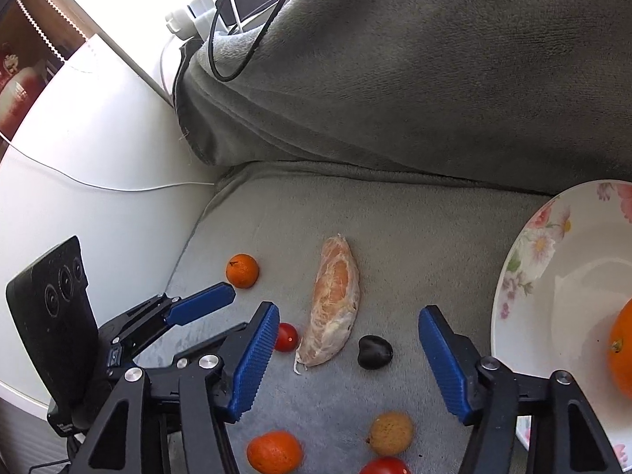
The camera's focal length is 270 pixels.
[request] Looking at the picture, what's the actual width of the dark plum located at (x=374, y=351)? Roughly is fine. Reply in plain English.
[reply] A grasp on the dark plum located at (x=374, y=351) requires a jaw opening of about 2 centimetres.
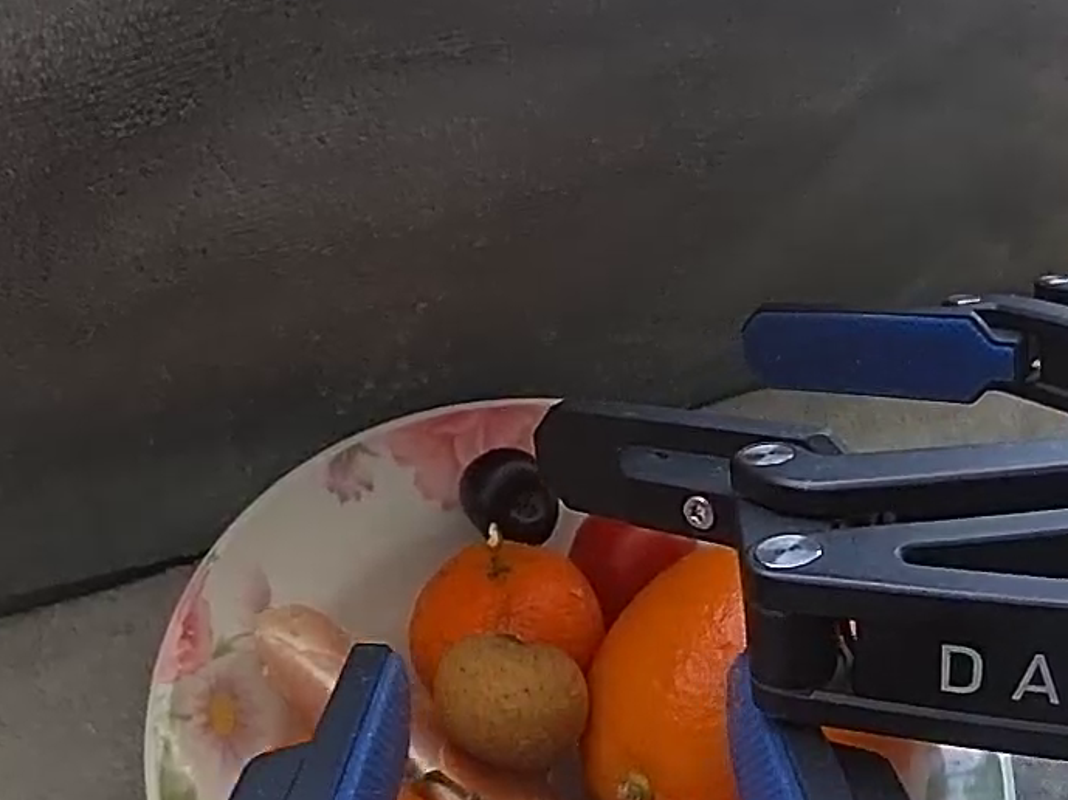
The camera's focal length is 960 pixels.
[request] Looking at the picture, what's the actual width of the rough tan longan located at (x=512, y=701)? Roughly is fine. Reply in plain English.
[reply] A grasp on the rough tan longan located at (x=512, y=701) requires a jaw opening of about 3 centimetres.
